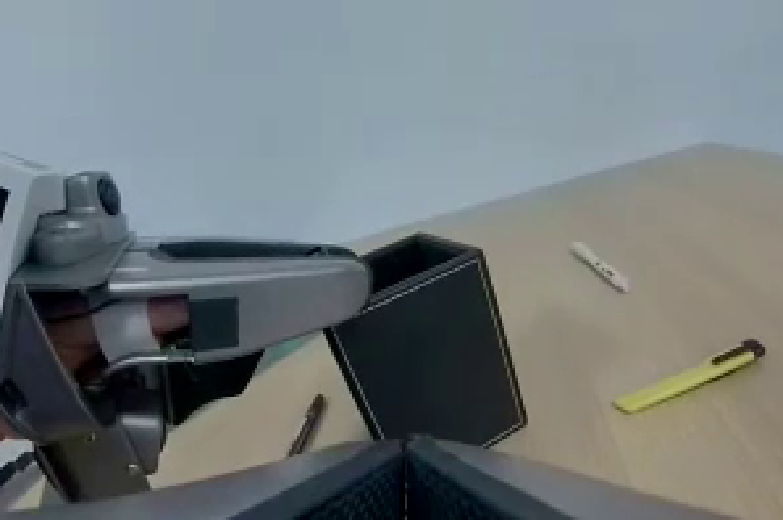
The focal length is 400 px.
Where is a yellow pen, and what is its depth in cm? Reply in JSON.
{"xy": [689, 379], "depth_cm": 19.8}
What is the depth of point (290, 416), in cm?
31.0
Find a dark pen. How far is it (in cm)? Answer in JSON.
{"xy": [308, 426], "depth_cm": 28.2}
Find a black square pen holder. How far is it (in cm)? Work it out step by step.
Location: (432, 347)
Opposite edges: (340, 370), (502, 326)
Size in the image = √((502 - 340)² + (370 - 326)²) = 168 px
True size ≈ 8.5 cm
Distance from the camera = focal length · true size / size in the image = 400 · 8.5 / 168 = 20.2 cm
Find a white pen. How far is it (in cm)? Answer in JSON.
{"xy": [600, 266], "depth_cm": 37.8}
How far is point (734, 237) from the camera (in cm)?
33.5
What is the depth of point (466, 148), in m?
0.841
